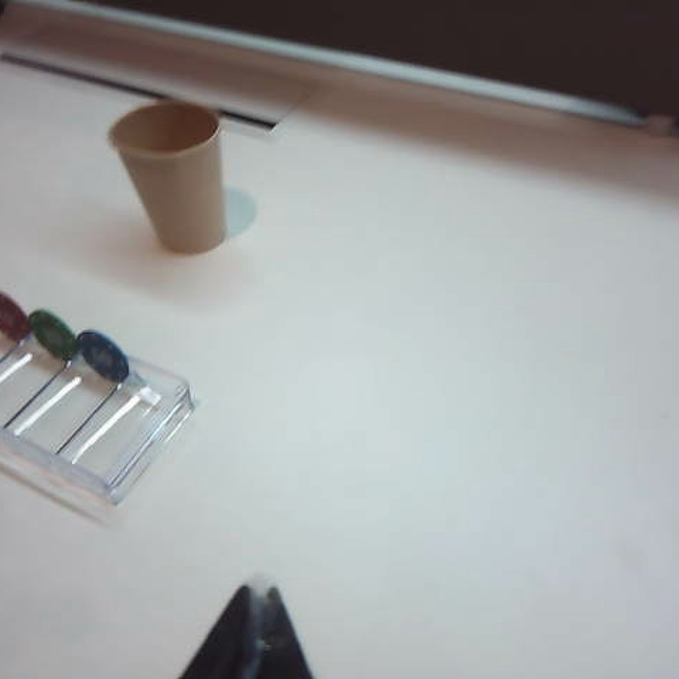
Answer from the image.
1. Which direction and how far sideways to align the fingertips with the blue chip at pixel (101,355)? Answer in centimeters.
left: 12.8 cm
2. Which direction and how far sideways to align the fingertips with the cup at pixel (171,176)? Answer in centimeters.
left: 9.5 cm
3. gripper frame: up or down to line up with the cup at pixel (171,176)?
down
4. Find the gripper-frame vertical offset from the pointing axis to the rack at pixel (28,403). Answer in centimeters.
down: 15.5 cm
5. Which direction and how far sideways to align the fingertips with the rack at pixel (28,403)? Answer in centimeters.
left: 17.0 cm
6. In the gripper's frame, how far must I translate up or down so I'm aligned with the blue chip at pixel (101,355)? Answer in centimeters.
down: 13.2 cm
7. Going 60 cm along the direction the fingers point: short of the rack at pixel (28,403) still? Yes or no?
no
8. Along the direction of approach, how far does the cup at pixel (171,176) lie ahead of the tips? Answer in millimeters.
354 mm
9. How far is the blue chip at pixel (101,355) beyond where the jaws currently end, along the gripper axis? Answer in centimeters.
26.3 cm
